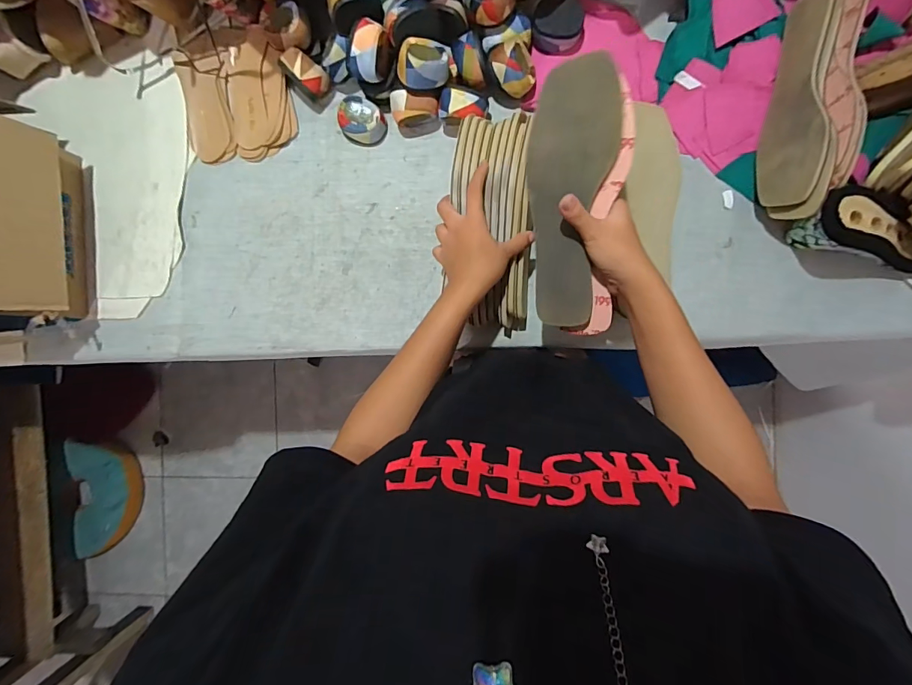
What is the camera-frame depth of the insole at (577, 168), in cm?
40.8
